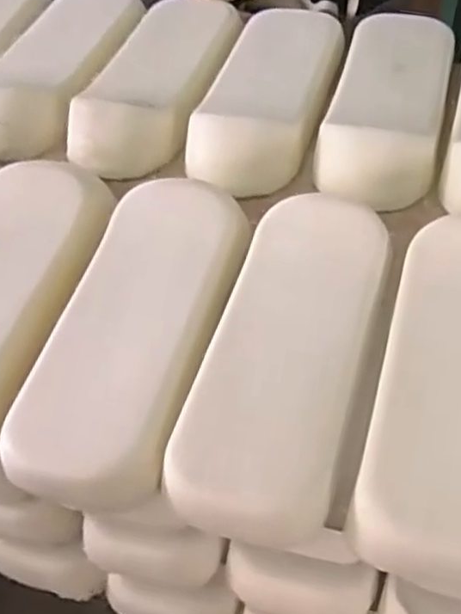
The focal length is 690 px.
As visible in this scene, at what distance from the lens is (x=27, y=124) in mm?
999

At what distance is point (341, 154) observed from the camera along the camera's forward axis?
87.9cm

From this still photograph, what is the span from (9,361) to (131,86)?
473 millimetres

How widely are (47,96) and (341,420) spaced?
653 millimetres

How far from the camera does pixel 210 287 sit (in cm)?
76.0

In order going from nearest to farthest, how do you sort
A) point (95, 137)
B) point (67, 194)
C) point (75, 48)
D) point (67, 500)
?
point (67, 500) → point (67, 194) → point (95, 137) → point (75, 48)

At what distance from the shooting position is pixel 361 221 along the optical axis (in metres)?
0.777

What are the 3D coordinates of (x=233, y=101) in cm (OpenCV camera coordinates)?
(0.5, -28.2, 94.5)

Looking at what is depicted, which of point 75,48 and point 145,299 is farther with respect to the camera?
point 75,48

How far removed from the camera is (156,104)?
3.270ft

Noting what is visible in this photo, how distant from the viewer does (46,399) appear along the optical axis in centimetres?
70.1

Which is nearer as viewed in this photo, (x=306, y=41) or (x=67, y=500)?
(x=67, y=500)

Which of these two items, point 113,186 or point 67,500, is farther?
point 113,186

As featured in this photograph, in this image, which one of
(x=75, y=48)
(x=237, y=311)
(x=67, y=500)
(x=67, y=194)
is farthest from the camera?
(x=75, y=48)

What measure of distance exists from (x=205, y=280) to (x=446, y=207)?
324 mm

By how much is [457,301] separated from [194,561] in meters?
0.391

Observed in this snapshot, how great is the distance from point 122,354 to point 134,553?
8.59 inches

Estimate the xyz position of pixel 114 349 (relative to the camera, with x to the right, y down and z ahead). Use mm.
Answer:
(-118, 44, 728)

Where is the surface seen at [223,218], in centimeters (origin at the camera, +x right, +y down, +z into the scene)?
(-0.8, -10.3, 81.0)

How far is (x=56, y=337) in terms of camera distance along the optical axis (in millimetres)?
753

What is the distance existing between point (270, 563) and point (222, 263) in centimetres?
32.5

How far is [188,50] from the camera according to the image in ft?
3.527

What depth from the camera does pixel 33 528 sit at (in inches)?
31.94
